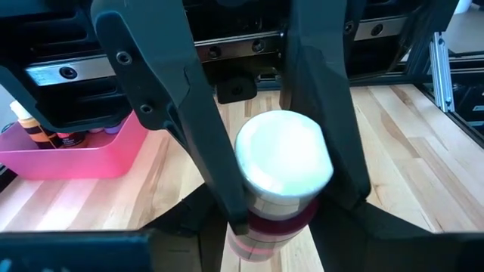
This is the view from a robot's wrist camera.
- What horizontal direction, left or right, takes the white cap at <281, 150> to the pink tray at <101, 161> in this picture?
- Left.
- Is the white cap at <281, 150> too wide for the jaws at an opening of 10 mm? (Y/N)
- Y.
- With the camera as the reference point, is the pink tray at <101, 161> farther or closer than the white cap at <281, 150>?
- Farther.
